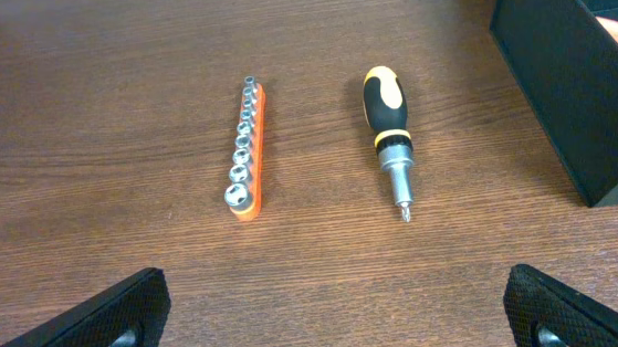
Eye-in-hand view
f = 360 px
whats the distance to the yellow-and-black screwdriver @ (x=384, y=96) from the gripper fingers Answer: About 0.174 m.
